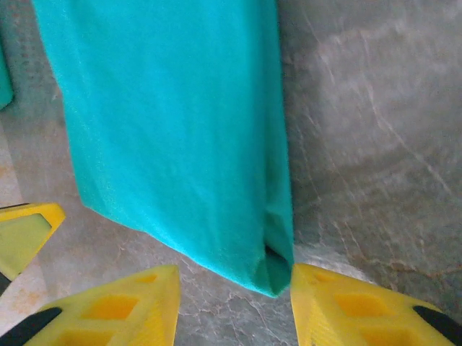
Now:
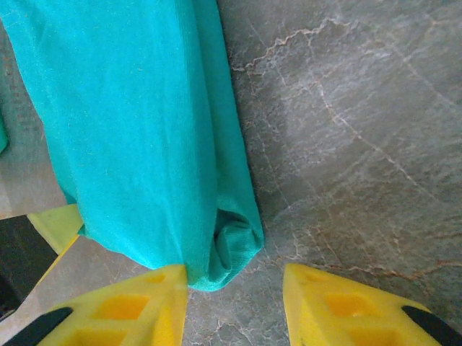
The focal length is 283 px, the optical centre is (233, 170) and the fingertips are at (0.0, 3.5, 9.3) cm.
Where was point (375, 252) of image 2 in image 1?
[399, 249]
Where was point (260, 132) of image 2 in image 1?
[299, 124]
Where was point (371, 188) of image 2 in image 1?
[405, 192]
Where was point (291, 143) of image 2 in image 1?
[331, 139]
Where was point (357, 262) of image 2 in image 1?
[380, 256]
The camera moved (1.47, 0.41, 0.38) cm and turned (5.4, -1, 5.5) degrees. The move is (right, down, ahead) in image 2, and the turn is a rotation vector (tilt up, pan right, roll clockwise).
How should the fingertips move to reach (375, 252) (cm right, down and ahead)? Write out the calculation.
Match in image 1: (399, 249)
Lens distortion: small
With the camera's turn undone = (399, 249) rotated by (-5.4, 1, -5.5) degrees = (419, 262)
Shift in x = 419 − 375 = 44 px
Pixels from centre = 419 − 233 = 186 px
Depth = (focal length × move right − pixels from centre × move ahead) ÷ shift = (283 × 1.47 − 186 × 0.38) ÷ 44 = (416.01 − 70.68) ÷ 44 = 345.33 ÷ 44 = 7.8 cm
Right of the camera = (x − centre x) × depth ÷ focal length = (375 − 233) × 7.8 ÷ 283 = 3.9 cm
Down from the camera = (y − centre y) × depth ÷ focal length = (252 − 170) × 7.8 ÷ 283 = 2.3 cm
Offset = (right, down, depth) − fingertips = (3.9, 2.3, 7.8) − (0.0, 3.5, 9.3) = (3.9, -1.2, -1.5) cm
Between the fingers? maybe
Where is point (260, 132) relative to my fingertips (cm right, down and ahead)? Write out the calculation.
Match in image 1: (299, 124)
Lens distortion: small
With the camera's turn undone = (299, 124) rotated by (-5.4, 1, -5.5) degrees = (300, 145)
Shift in x = 300 − 260 = 40 px
Pixels from centre = 300 − 233 = 67 px
Depth = (focal length × move right − pixels from centre × move ahead) ÷ shift = (283 × 1.47 − 67 × 0.38) ÷ 40 = (416.01 − 25.46) ÷ 40 = 390.55 ÷ 40 = 9.8 cm
Right of the camera = (x − centre x) × depth ÷ focal length = (260 − 233) × 9.8 ÷ 283 = 0.9 cm
Down from the camera = (y − centre y) × depth ÷ focal length = (132 − 170) × 9.8 ÷ 283 = -1.3 cm
Offset = (right, down, depth) − fingertips = (0.9, -1.3, 9.8) − (0.0, 3.5, 9.3) = (0.9, -4.8, 0.5) cm
Between the fingers? no
